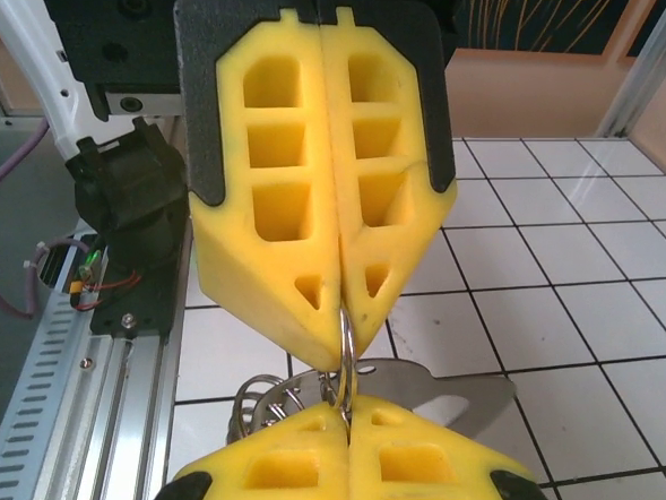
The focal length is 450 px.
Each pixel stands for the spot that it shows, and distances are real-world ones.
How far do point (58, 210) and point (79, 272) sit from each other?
12.1 cm

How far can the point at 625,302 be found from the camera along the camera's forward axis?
489mm

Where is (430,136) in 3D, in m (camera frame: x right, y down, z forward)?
(0.019, -0.022, 0.088)

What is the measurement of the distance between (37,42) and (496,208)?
515mm

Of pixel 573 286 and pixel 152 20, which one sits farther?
pixel 573 286

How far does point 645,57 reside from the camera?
726mm

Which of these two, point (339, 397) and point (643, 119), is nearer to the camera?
point (339, 397)

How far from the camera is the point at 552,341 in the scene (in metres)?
0.446

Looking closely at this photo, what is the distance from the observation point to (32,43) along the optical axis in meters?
0.333

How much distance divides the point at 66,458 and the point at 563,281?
51.2cm

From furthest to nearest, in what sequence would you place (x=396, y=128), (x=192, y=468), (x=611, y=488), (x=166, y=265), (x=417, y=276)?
1. (x=417, y=276)
2. (x=166, y=265)
3. (x=611, y=488)
4. (x=396, y=128)
5. (x=192, y=468)

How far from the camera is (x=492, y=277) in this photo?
0.500 metres

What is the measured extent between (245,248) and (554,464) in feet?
1.268

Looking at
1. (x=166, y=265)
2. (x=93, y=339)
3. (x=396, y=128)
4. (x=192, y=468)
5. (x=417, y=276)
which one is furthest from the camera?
(x=417, y=276)

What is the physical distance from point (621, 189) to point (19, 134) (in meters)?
0.856

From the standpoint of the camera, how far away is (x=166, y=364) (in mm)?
395

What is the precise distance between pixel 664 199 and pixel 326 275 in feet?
2.434

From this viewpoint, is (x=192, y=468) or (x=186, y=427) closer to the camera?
(x=192, y=468)

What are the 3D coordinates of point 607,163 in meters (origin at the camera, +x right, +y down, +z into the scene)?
(0.431, -0.136, 0.693)

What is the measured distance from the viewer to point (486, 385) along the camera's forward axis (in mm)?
405

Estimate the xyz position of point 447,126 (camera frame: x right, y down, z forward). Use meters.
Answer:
(0.023, -0.025, 0.090)

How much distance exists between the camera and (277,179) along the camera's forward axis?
0.255ft

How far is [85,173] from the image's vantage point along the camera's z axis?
1.173ft
